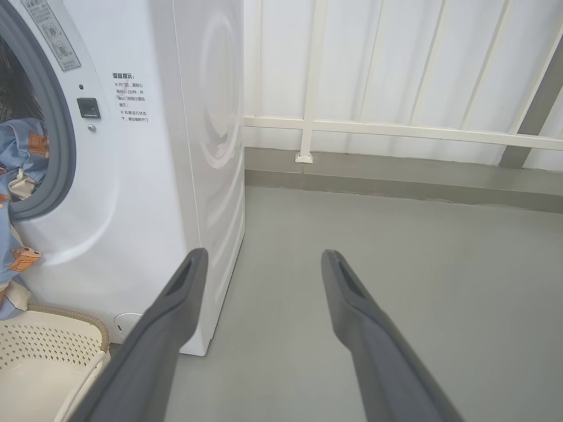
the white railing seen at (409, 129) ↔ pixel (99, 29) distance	118.4 cm.
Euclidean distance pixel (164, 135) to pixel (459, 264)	86.7 cm.
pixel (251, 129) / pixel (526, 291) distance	111.0 cm.
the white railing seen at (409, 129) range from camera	122.3 cm.
